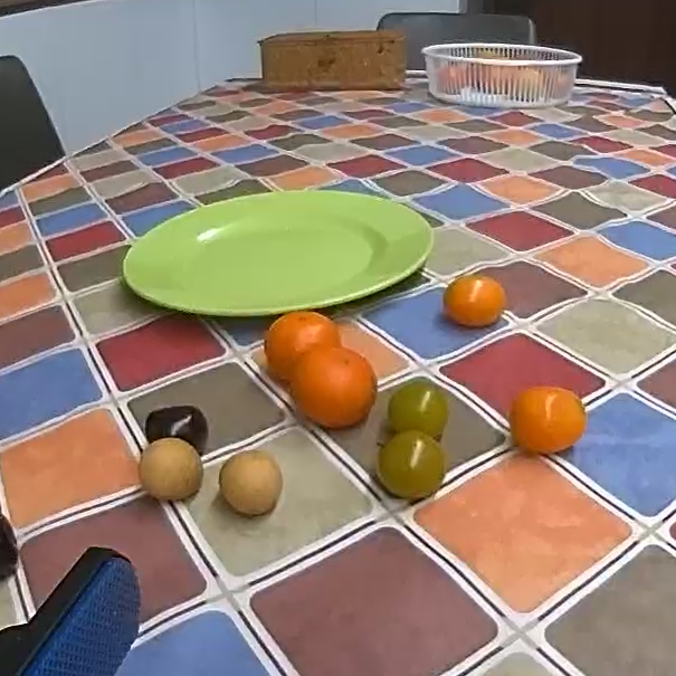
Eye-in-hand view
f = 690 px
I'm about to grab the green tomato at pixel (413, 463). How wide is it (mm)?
28

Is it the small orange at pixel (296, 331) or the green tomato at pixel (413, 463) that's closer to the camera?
green tomato

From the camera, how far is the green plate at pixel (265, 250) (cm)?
50.0

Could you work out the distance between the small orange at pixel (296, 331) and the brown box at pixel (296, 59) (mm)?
934

